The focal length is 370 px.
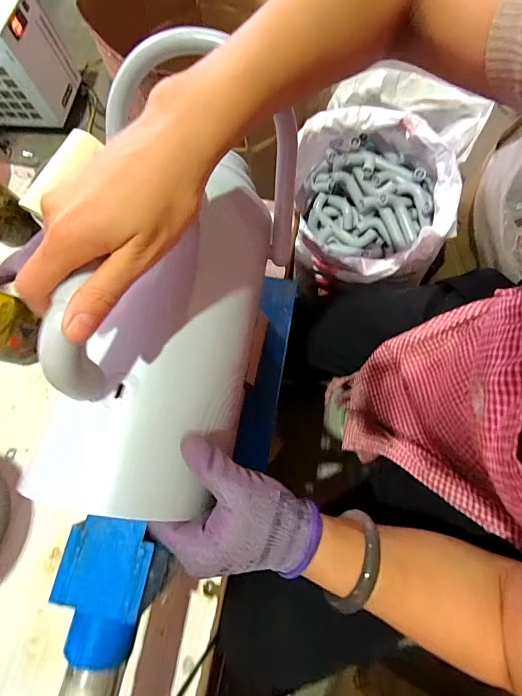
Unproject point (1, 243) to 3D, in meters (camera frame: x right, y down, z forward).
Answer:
(-0.419, -0.181, 0.590)

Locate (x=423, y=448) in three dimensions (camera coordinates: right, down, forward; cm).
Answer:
(21.5, 11.8, 51.1)

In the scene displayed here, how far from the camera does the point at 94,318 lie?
0.21 m

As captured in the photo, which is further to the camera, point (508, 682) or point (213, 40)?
point (508, 682)

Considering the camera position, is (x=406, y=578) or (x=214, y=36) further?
(x=406, y=578)

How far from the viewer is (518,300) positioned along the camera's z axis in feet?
0.93

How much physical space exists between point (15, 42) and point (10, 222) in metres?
1.15

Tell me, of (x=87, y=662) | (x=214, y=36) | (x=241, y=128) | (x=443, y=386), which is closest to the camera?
(x=241, y=128)

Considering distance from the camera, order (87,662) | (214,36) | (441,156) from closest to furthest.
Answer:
(214,36), (87,662), (441,156)

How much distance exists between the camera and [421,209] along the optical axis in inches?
30.70

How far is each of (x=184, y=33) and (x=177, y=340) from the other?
25.8 cm

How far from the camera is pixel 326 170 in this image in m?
0.87

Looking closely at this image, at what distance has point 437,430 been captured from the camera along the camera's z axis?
477mm

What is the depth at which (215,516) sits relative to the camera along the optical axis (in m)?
0.28

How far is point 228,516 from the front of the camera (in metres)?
0.28

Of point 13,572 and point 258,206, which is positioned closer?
point 258,206

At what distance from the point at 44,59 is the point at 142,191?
1664 mm

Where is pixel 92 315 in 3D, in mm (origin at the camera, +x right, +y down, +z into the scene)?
(-91, -22, 205)

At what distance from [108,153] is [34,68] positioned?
1593 mm

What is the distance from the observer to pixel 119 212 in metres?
0.19

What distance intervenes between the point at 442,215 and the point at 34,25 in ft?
5.17

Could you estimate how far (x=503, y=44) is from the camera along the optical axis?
7.33 inches

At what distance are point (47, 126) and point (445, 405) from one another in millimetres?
1799
